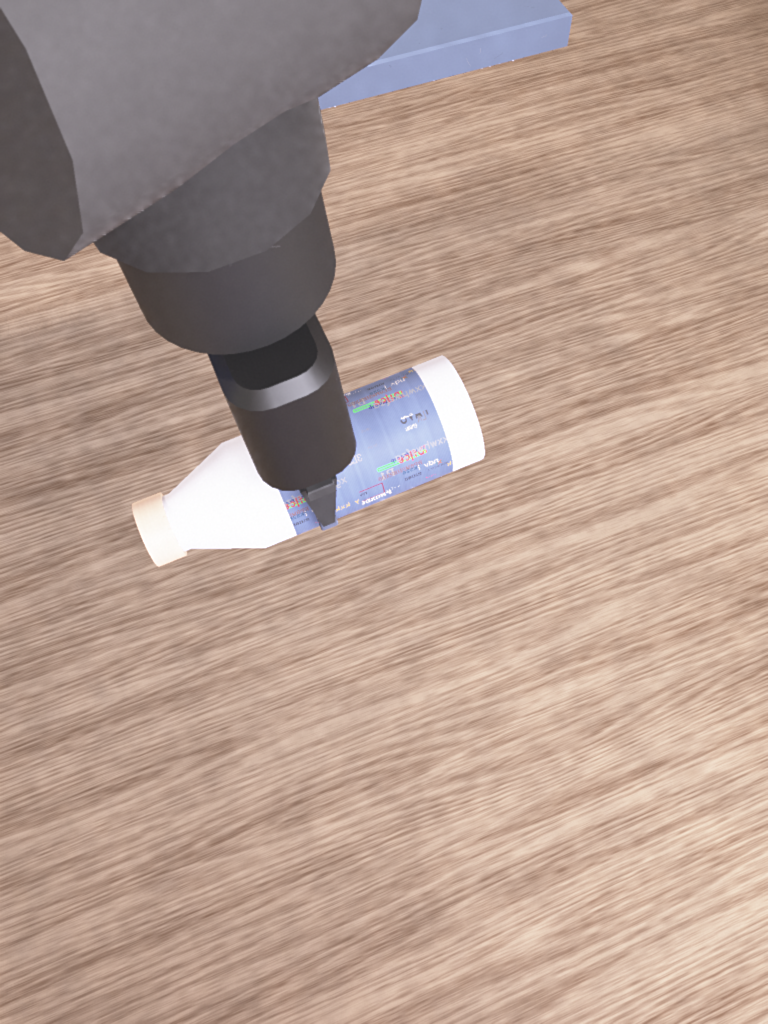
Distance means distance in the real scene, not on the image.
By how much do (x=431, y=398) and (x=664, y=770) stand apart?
92.2cm

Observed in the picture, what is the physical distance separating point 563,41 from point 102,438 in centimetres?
90.3

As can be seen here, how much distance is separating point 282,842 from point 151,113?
107.6 cm

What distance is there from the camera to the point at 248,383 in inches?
13.22

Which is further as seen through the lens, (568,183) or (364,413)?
(568,183)

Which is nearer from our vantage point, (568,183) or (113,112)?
(113,112)

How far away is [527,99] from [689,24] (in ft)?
1.339

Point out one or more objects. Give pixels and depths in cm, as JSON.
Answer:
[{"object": "bottle", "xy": [389, 460], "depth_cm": 44.8}]

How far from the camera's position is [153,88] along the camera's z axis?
8.68 inches

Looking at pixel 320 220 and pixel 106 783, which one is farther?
pixel 106 783

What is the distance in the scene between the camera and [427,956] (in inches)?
44.45

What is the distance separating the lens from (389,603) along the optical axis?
1358 mm

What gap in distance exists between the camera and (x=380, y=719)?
50.12 inches

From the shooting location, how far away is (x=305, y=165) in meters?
0.292

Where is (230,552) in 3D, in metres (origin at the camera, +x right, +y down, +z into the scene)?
(-0.204, 0.054, 1.398)

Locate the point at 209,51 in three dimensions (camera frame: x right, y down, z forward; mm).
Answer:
(-38, -99, 226)

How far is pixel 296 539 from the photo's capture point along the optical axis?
1.409 m

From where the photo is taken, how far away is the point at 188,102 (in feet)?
0.754
